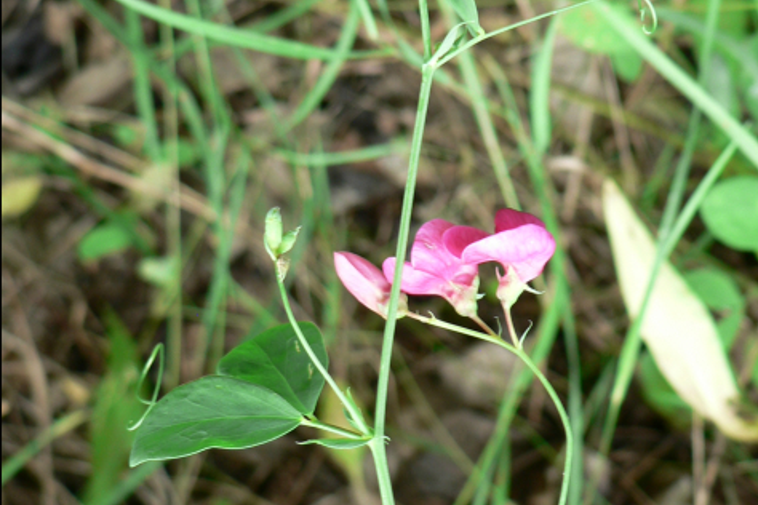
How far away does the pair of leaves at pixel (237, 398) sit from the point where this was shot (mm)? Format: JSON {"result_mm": 227}
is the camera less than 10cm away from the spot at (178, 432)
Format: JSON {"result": false}
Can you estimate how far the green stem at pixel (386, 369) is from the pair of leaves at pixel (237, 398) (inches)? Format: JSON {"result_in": 1.1}
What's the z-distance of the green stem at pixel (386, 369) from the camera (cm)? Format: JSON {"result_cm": 22.2}
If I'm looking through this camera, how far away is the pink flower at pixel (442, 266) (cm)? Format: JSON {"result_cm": 23.6}
